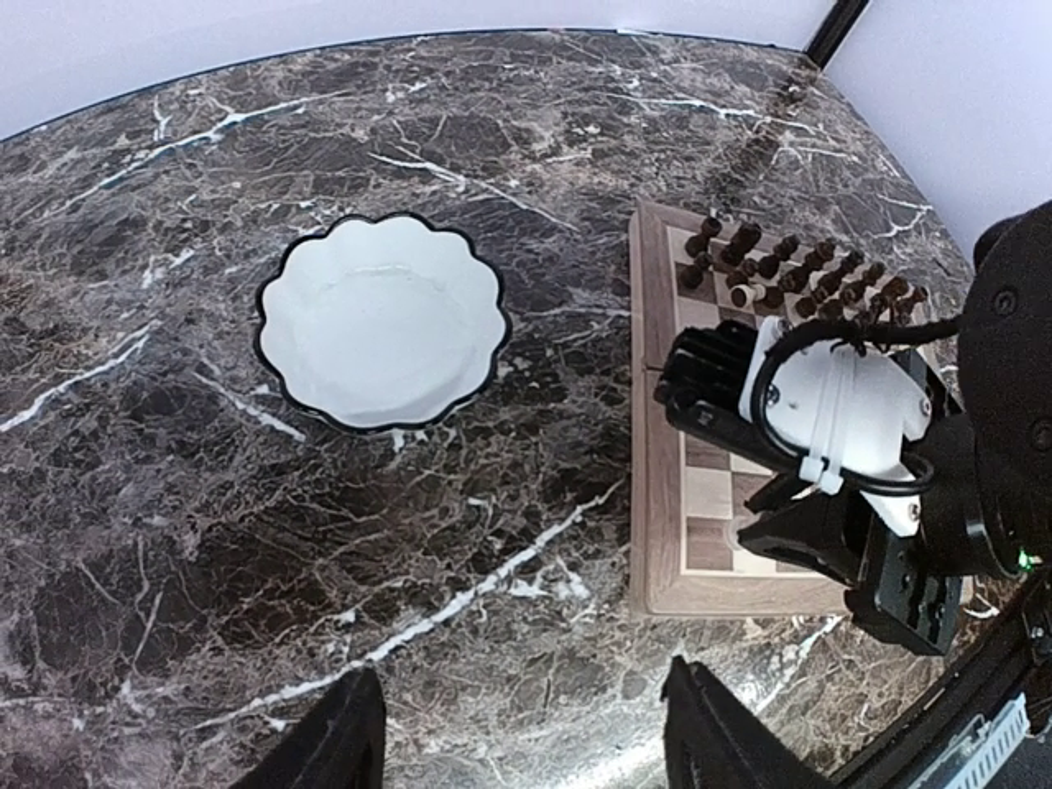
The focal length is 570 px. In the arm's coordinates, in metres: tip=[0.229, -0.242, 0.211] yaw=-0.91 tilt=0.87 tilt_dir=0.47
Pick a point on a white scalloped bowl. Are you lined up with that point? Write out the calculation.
White scalloped bowl: pixel (385, 327)
Spot straight below the gripper: (441, 660)
Gap right in the image ≈ -0.040 m
Gap up in the image ≈ 0.188 m
Image right, in the arm's axes = (cos(yaw), sin(yaw)) = (cos(-0.91), sin(-0.91)) = (0.614, -0.790)
Image up, in the arm's axes = (-sin(yaw), cos(yaw)) = (0.790, 0.614)
Move = gap right · image right + gap up · image up = -0.040 · (0.614, -0.790) + 0.188 · (0.790, 0.614) = (0.124, 0.147) m
Goal = tip + move = (0.229, -0.242) + (0.124, 0.147) = (0.353, -0.095) m
Distance to move = √(0.124² + 0.147²) = 0.192 m
Lined up (within 0.02 m)? 0.192 ≥ 0.02, so no
